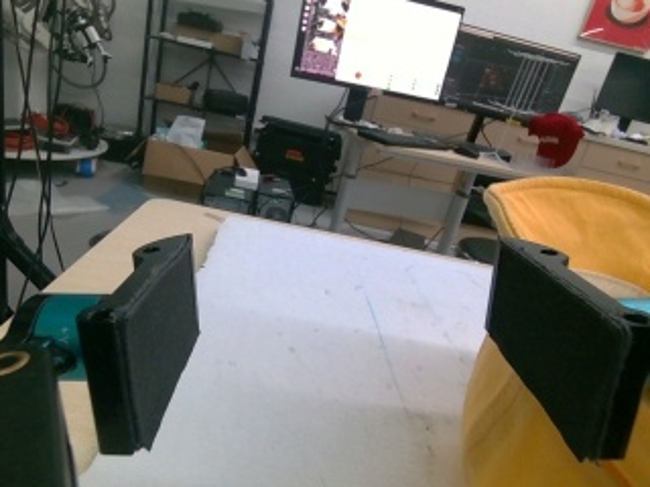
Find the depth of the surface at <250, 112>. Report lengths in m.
2.852 meters
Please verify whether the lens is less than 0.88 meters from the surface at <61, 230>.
No
